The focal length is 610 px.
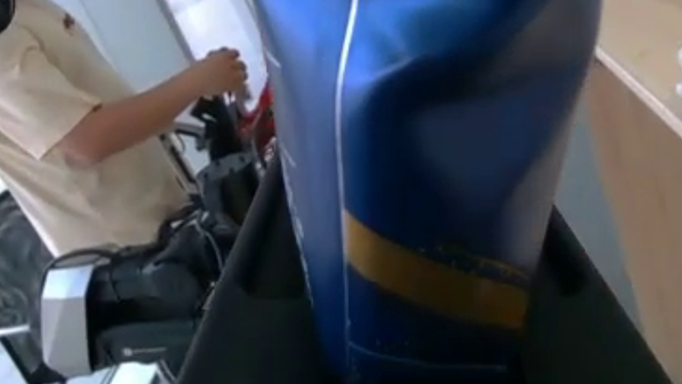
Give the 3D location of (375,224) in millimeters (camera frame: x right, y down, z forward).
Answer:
(3, 3, 59)

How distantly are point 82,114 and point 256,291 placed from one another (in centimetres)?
120.1

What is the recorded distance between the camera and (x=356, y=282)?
2.46 inches

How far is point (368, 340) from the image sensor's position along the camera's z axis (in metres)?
0.07

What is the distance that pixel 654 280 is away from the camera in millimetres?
1264

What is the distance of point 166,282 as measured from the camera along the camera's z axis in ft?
2.16

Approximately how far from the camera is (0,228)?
188.0cm

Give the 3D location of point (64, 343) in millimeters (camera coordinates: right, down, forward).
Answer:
(-319, 174, 715)

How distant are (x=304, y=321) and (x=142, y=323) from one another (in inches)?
26.49

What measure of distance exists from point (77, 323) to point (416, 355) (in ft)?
2.35

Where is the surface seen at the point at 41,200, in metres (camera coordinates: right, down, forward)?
(-0.620, 0.016, 1.263)

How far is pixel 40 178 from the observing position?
1.23 meters

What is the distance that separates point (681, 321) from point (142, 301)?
114.7cm

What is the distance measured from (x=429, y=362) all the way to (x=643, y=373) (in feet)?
0.09

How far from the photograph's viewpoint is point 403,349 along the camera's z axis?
0.07 metres

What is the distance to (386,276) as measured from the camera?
6.1 cm

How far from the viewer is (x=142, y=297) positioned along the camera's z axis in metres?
0.68
